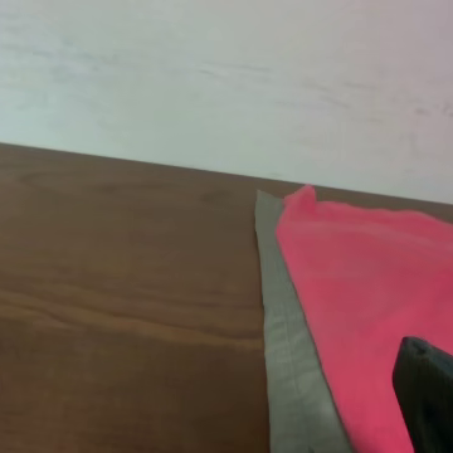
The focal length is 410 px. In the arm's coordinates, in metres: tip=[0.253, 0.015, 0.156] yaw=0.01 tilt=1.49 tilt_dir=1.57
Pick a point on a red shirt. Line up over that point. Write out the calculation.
Red shirt: at (420, 290)
Where the gripper would land: below the picture
Gap right in the picture ≈ 0.215 m
Gap up in the picture ≈ 0.221 m
Picture right, in the arm's axes = (cos(yaw), sin(yaw)) = (cos(0.01), sin(0.01)) = (1.000, 0.010)
Picture up, in the arm's axes = (-sin(yaw), cos(yaw)) = (-0.010, 1.000)
Move = gap right × picture right + gap up × picture up = 0.215 × (1.000, 0.010) + 0.221 × (-0.010, 1.000) = (0.213, 0.223) m
New position = tip + move = (0.253, 0.015) + (0.213, 0.223) = (0.466, 0.238) m
Length of the move = √(0.213² + 0.223²) = 0.308 m
Lined up before the move (within 0.02 m)? 0.308 ≥ 0.02, so no
